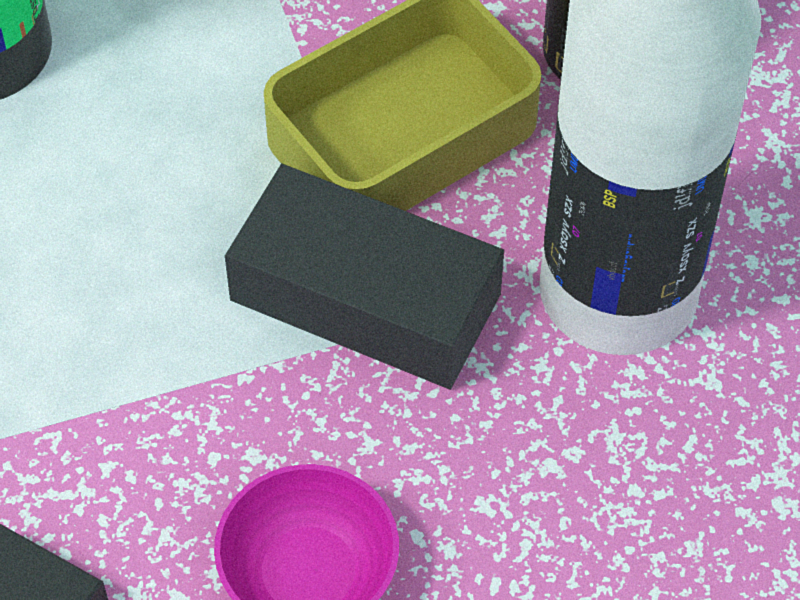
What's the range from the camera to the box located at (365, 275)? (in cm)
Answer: Depth: 111.9cm.
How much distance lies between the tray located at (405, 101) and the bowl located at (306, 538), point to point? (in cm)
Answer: Just about 28.5cm.
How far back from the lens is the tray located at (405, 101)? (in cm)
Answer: It's about 123.5cm away.
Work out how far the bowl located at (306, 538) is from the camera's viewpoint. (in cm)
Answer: Looks like 108.5cm.
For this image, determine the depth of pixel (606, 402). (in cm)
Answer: Depth: 113.2cm.
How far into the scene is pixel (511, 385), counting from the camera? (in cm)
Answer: About 113.8cm from the camera.
